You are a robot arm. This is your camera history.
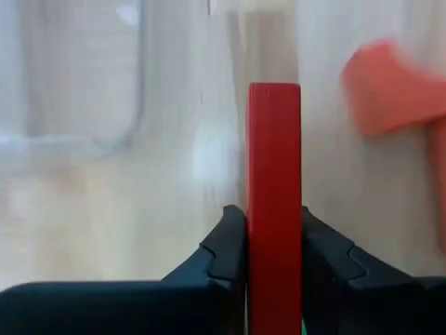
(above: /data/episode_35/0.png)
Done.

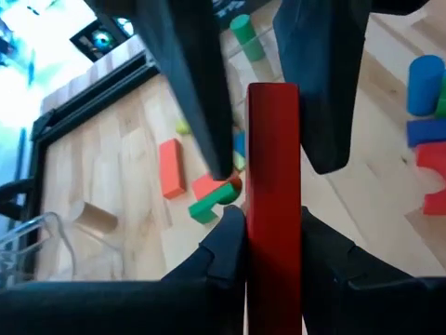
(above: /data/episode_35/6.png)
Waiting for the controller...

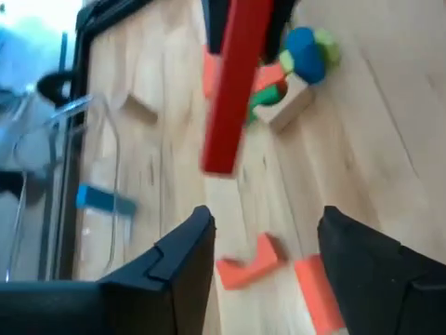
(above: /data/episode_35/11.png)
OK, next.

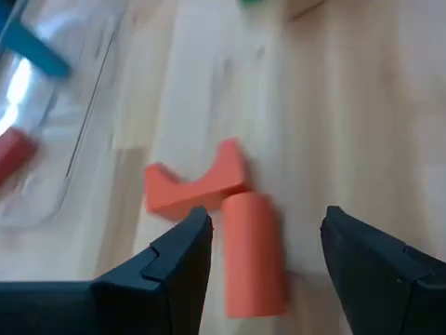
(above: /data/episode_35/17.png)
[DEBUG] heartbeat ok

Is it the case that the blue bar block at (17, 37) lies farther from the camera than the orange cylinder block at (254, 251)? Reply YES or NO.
YES
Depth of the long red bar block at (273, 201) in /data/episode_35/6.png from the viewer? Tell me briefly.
It's about 83 millimetres away.
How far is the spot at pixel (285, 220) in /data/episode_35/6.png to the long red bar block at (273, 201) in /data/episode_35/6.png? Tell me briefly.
~6 millimetres
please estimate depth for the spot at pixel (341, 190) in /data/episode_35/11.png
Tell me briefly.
It's about 290 millimetres away.
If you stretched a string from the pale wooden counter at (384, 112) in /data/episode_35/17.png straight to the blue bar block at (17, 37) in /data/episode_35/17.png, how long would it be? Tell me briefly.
Just about 281 millimetres.
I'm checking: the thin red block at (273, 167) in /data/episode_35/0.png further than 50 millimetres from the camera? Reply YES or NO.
YES
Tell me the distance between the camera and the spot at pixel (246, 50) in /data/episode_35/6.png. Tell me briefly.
Somewhere near 464 millimetres.
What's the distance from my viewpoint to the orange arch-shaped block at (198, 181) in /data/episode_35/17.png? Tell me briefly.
Its depth is about 171 millimetres.
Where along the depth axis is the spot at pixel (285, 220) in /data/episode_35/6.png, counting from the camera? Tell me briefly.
About 82 millimetres.
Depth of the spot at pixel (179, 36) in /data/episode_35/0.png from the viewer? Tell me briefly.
Its depth is about 135 millimetres.
